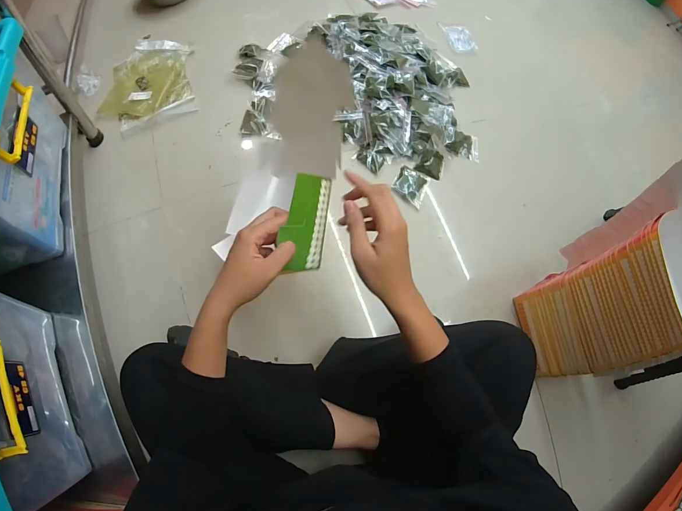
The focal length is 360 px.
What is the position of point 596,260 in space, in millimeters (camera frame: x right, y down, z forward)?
(400, 17, 452)

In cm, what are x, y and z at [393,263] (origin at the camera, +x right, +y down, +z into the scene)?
(5.3, 0.8, 36.2)

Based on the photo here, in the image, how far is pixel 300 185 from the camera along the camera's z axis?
373mm

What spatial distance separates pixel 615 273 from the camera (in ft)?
1.346

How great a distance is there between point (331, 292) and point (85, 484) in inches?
22.40

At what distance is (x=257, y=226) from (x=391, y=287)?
0.156 metres

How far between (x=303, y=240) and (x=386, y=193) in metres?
0.105

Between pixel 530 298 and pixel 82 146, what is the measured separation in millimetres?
1027

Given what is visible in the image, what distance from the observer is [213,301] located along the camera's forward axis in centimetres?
35.6

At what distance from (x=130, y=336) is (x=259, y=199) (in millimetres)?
353

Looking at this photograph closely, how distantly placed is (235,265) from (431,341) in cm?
22.4

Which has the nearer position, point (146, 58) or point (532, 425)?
point (532, 425)

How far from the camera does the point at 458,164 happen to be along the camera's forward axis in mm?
747

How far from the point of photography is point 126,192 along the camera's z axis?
644 mm

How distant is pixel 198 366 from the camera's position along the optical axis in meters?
0.350

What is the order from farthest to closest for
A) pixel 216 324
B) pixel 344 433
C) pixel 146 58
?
pixel 146 58
pixel 344 433
pixel 216 324

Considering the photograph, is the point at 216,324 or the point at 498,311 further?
the point at 498,311

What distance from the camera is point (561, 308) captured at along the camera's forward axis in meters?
0.533

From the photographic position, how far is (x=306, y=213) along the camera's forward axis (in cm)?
39.0

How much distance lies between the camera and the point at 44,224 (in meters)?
0.413

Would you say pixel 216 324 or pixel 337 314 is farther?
pixel 337 314

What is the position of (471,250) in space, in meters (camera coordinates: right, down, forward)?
(0.280, -0.007, 0.727)

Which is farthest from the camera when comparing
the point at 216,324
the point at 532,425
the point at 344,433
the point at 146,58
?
the point at 146,58
